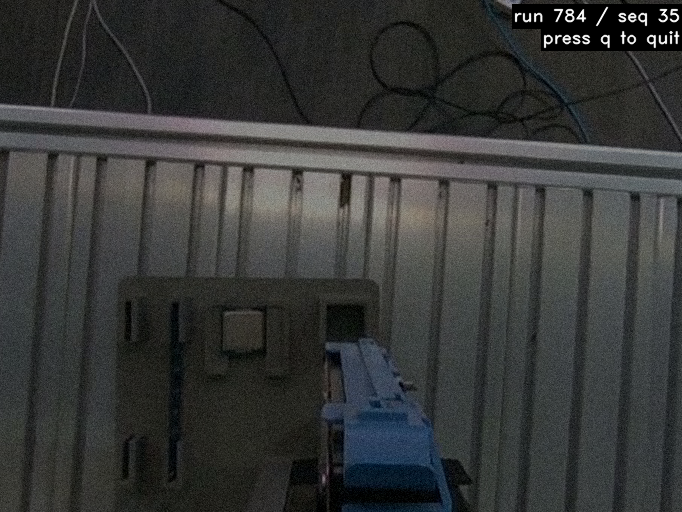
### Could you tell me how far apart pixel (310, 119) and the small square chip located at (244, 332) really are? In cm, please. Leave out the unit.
94.8

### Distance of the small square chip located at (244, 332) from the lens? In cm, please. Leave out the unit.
46.4

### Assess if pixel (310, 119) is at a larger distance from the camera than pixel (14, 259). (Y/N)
Y

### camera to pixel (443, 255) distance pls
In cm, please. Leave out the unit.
49.1

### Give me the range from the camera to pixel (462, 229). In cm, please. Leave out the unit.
49.0

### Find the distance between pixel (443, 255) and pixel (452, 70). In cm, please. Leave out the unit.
97.4

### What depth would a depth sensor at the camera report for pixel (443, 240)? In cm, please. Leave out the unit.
49.2

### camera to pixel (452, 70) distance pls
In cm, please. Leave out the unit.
135.3

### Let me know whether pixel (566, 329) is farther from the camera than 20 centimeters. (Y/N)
Y

